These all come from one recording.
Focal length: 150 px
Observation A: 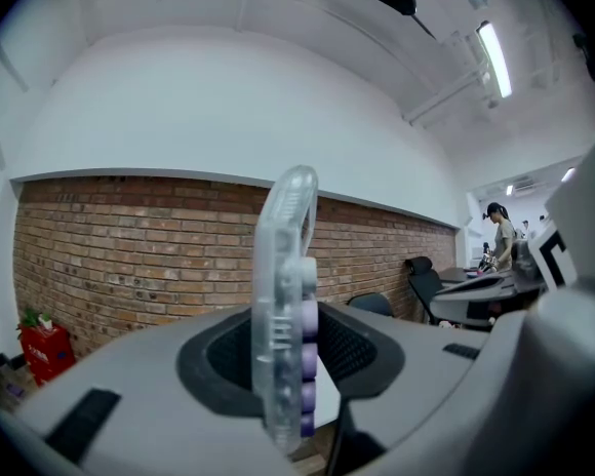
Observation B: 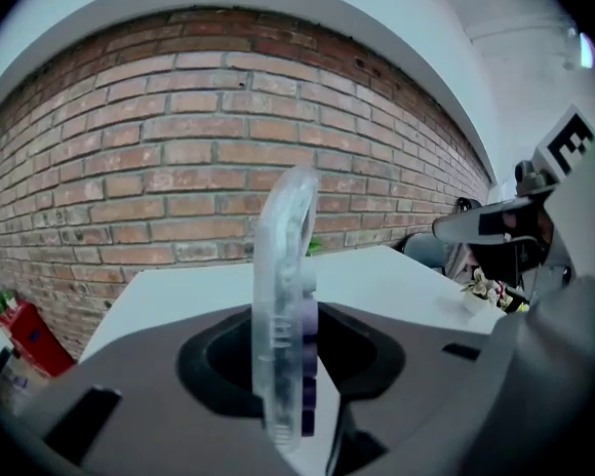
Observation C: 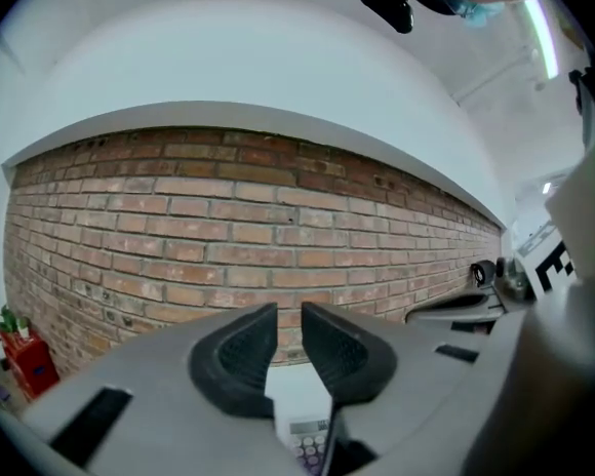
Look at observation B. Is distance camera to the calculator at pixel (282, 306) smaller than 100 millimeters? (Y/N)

Y

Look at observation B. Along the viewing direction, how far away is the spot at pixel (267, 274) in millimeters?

66 millimeters

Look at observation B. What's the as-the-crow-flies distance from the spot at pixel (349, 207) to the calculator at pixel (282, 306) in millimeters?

434 millimeters

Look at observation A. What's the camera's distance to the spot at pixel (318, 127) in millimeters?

829 millimeters

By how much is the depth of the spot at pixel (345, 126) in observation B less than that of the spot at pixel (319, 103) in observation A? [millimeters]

509 millimeters

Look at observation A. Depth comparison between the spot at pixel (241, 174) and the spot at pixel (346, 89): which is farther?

the spot at pixel (346, 89)

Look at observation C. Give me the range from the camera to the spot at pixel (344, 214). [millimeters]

478 millimeters

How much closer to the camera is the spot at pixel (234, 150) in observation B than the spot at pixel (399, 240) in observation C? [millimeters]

260 millimeters

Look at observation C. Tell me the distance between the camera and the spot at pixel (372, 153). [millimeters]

446 millimeters

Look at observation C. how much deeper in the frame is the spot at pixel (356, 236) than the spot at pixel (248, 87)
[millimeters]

222 millimeters

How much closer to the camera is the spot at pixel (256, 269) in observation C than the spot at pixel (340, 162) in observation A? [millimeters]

478 millimeters

